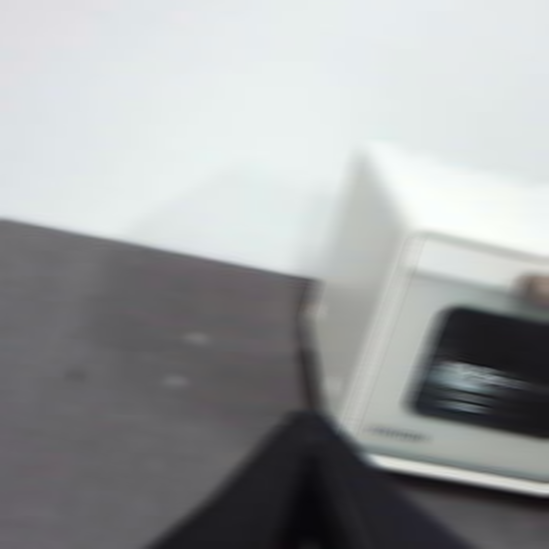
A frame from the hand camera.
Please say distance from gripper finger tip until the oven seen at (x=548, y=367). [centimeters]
Around 39.6 centimetres

